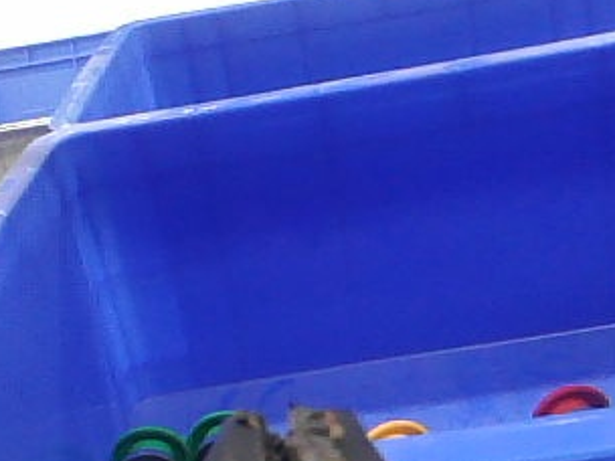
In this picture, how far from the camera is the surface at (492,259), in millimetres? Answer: Its depth is about 530 mm.
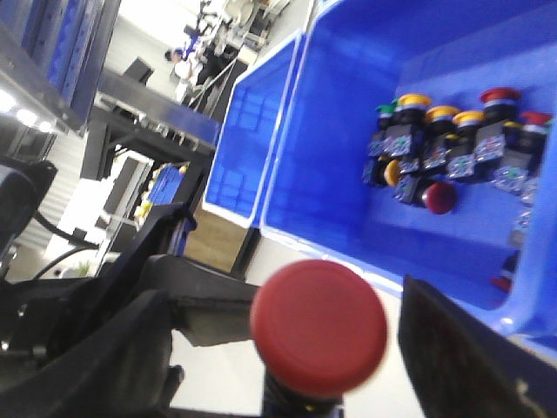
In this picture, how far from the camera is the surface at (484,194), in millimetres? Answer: Its depth is about 465 mm.
